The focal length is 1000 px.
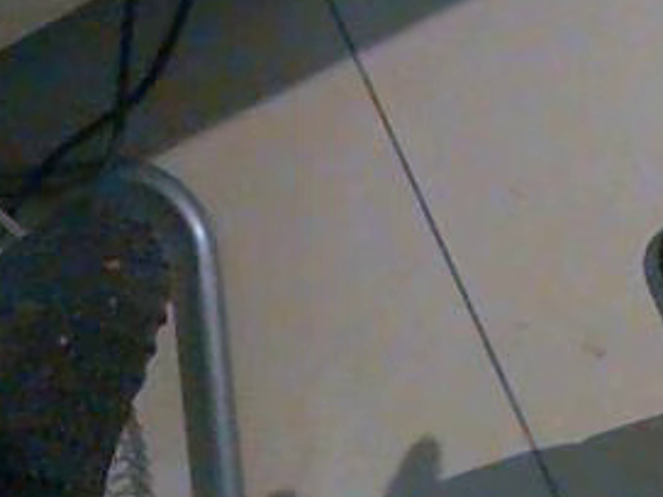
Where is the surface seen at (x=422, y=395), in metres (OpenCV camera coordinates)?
(0.061, 0.097, 0.661)

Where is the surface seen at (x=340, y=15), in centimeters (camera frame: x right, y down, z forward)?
(0.6, -16.1, 67.0)

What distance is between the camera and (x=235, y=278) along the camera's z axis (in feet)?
2.29

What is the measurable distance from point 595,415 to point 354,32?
299 millimetres

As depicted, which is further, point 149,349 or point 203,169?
point 203,169

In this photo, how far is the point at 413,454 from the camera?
0.67 metres

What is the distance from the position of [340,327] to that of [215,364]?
88 millimetres

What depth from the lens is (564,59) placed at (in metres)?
0.63

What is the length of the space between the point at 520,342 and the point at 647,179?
13.3cm

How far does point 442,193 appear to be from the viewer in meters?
0.65

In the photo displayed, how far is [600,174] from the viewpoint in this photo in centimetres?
62.3

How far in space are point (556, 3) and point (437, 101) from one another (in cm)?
10.1

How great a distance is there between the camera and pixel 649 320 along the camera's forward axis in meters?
0.62

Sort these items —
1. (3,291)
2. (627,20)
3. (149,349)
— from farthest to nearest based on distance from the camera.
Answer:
(627,20), (149,349), (3,291)

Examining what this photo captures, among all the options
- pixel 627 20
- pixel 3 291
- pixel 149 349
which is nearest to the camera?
pixel 3 291

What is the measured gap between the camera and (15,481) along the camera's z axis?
7.2cm

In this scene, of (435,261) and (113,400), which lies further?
(435,261)

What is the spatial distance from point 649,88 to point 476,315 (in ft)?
0.60

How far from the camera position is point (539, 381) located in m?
0.64

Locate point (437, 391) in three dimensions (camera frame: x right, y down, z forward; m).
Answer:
(0.071, 0.094, 0.658)

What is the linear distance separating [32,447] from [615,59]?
1.955 feet

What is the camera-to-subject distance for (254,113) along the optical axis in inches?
27.27

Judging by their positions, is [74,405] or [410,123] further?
[410,123]
